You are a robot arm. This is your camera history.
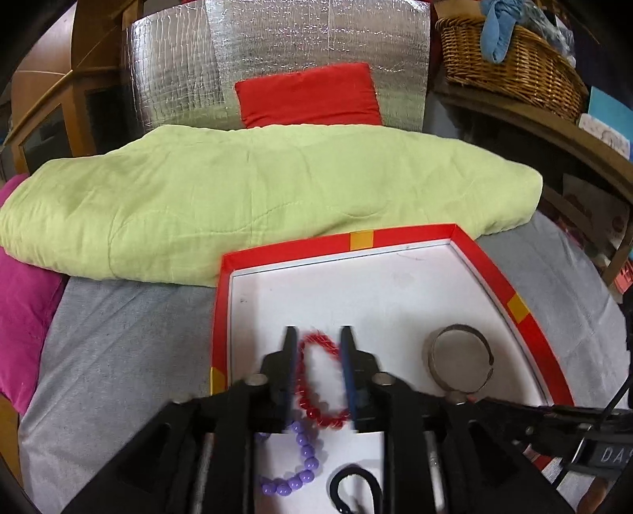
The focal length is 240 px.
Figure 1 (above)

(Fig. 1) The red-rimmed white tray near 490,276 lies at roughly 20.4 cm from the camera.
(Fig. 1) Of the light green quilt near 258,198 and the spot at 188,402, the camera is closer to the spot at 188,402.
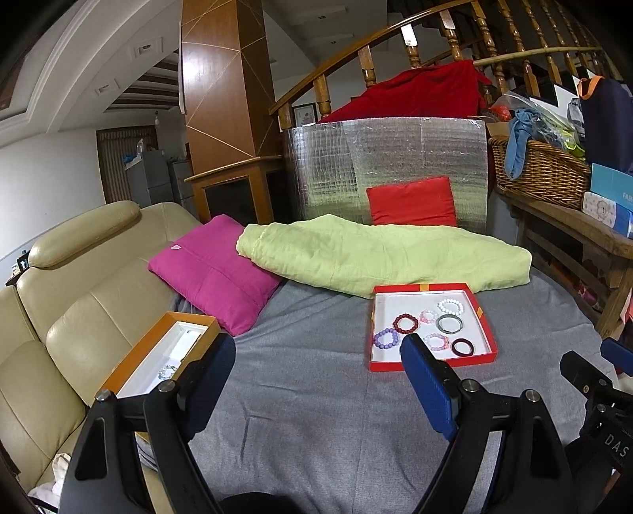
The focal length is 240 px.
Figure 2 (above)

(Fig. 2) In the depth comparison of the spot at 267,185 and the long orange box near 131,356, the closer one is the long orange box near 131,356.
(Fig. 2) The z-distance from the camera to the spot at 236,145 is 95.1 cm.
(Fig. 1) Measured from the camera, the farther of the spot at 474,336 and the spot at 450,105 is the spot at 450,105.
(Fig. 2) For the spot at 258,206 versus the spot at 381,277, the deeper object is the spot at 258,206.
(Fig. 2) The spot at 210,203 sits 112.3 cm from the camera.
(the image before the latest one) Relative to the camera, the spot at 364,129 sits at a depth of 34.5 cm.
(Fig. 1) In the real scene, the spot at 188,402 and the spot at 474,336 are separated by 21.3 cm, point to point.
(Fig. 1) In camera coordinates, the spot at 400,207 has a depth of 26.5 cm.
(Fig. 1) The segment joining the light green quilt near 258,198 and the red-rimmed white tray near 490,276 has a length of 24.8 cm.
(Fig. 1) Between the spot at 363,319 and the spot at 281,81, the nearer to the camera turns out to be the spot at 363,319.
